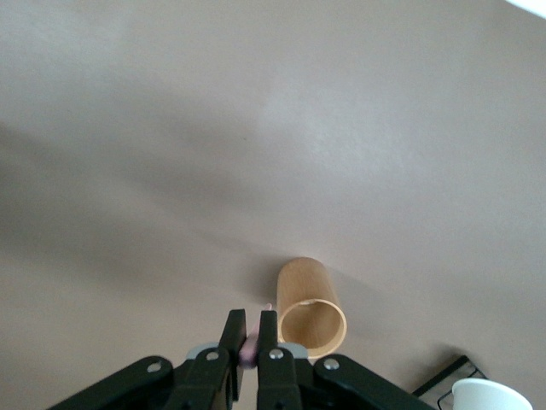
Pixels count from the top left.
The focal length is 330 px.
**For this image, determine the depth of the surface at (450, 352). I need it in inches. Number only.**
20.9

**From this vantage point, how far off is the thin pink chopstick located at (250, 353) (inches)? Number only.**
5.1

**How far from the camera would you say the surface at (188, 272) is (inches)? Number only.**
19.9

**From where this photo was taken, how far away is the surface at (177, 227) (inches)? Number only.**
19.2

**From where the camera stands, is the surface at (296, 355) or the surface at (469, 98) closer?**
surface at (296, 355)

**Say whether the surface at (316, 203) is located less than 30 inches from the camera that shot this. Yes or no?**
yes

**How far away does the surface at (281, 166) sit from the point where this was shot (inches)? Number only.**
18.3

